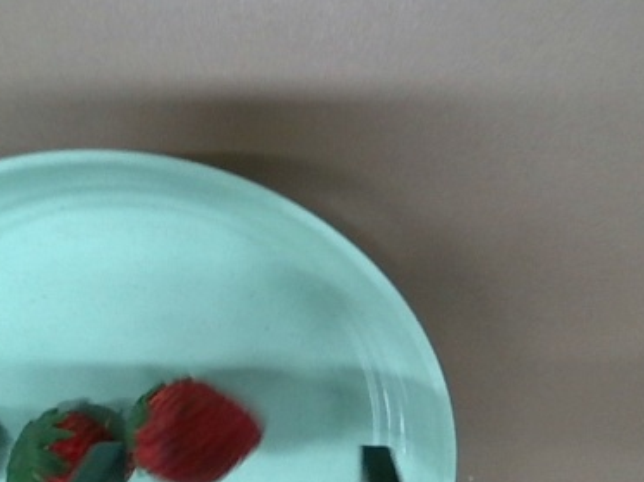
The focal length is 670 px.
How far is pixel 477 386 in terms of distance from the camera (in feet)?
0.721

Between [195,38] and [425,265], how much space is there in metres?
0.094

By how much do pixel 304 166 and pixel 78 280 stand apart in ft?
0.248

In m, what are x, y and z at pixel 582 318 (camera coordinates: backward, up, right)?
(-0.214, -0.024, 0.081)

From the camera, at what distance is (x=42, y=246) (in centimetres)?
19.2

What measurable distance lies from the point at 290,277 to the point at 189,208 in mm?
36

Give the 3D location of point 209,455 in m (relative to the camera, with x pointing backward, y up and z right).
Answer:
(-0.183, -0.059, -0.031)

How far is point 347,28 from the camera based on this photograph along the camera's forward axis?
0.600ft

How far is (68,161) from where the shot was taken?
166mm

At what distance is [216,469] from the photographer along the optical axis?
0.607 ft

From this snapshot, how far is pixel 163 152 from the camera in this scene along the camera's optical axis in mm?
191

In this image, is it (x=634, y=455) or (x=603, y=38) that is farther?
(x=634, y=455)

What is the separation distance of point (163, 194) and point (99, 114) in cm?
3.0

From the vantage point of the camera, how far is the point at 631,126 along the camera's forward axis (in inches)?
7.71

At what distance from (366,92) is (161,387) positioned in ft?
0.339

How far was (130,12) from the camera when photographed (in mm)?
178

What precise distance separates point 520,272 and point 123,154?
0.122m

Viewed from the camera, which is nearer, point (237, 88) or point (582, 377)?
point (237, 88)

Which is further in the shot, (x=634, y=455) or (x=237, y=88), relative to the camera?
(x=634, y=455)

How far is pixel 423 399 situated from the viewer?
0.197 m

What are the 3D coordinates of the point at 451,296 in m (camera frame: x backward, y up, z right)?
(-0.209, -0.017, 0.040)

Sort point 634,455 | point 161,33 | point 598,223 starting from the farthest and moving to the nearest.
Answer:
point 634,455, point 598,223, point 161,33

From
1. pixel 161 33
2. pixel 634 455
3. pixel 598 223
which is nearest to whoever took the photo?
pixel 161 33
